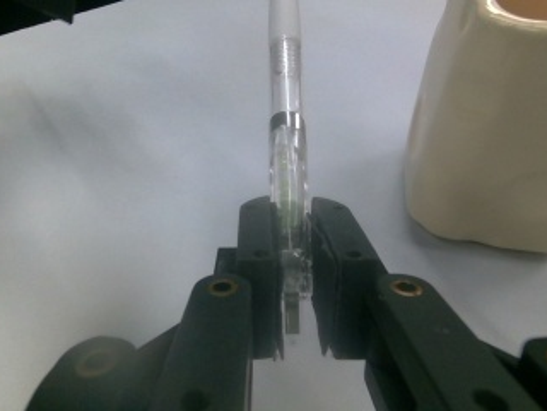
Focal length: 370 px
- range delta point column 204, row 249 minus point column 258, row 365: 3.8 centimeters
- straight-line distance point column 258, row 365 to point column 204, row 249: 6.5 centimeters
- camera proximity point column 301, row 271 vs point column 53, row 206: point column 301, row 271
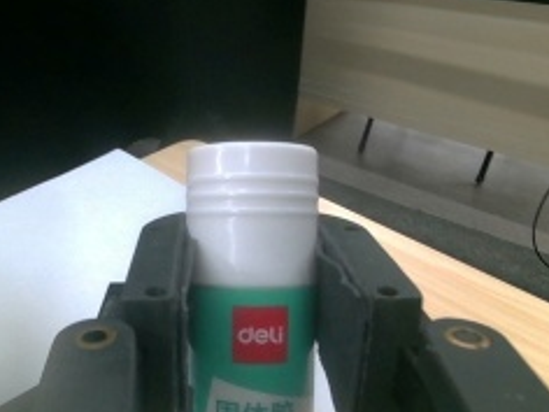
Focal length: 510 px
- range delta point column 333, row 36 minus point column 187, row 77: 52.2 centimeters
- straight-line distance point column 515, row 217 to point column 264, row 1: 97.8 centimeters
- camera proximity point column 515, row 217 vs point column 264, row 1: point column 264, row 1
